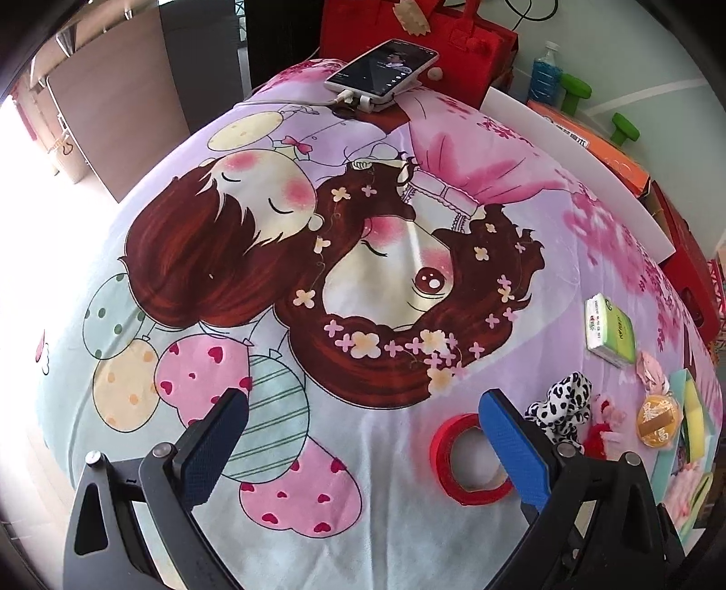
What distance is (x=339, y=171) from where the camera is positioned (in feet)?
0.623

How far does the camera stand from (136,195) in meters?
0.162

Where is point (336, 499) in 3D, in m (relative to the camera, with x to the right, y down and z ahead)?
(-0.013, 0.100, 0.124)

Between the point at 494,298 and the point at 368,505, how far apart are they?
0.151 metres

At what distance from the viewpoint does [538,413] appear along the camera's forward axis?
132 mm

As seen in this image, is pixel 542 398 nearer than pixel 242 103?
Yes

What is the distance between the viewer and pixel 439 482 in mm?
123

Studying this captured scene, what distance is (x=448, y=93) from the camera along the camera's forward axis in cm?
31.0

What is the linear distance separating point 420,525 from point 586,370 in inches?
6.63

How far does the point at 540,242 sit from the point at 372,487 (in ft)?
0.749

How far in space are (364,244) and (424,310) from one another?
56 mm

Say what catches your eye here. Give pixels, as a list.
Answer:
- phone [384, 68]
- red felt bag [455, 56]

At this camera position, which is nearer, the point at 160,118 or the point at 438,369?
the point at 438,369

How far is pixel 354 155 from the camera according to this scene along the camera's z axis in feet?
0.649

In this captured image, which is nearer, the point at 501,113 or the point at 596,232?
the point at 596,232

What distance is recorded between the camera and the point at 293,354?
14.9 cm

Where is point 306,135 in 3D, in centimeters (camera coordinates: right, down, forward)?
(-4.6, -14.6, 19.3)

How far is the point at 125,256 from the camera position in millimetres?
145
